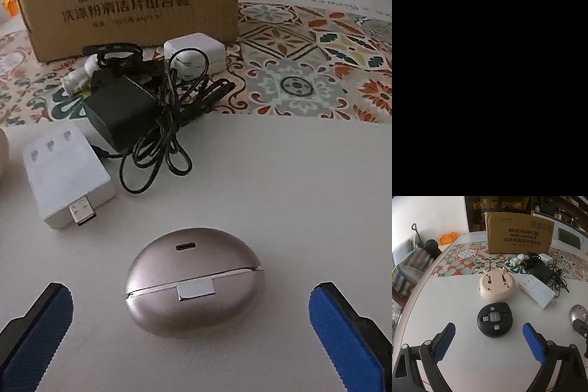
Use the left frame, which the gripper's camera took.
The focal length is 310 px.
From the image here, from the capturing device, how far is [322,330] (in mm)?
94

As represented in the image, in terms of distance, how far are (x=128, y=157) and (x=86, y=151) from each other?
0.096 ft

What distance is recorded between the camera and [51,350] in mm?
85

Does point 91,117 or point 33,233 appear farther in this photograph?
point 91,117

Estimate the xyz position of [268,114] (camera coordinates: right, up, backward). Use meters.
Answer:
(0.055, 0.062, -0.225)

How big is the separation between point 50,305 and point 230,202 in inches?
4.60

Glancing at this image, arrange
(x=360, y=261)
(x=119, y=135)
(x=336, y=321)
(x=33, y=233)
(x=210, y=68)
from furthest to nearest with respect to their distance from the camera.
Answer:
(x=210, y=68)
(x=119, y=135)
(x=33, y=233)
(x=360, y=261)
(x=336, y=321)

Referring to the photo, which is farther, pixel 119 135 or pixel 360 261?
pixel 119 135

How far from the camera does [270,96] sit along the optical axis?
0.784ft

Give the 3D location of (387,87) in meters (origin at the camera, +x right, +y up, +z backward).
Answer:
(0.191, 0.108, -0.250)

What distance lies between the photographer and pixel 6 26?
46.1 centimetres

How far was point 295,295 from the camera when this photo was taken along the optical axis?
0.469 ft

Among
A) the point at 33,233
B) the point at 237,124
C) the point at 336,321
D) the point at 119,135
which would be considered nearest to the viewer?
the point at 336,321

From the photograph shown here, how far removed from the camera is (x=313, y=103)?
23.2 centimetres

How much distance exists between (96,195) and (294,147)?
0.13 m

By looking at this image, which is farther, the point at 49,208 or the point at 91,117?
the point at 91,117

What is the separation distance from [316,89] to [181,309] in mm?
220

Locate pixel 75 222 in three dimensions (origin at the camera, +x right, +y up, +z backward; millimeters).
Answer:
(-73, -16, -175)

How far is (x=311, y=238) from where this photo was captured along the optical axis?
0.16 m

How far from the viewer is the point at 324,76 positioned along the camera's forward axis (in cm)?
25.9

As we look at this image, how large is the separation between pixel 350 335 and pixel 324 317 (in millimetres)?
20

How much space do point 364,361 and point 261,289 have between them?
65mm

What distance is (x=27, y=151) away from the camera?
0.639 ft
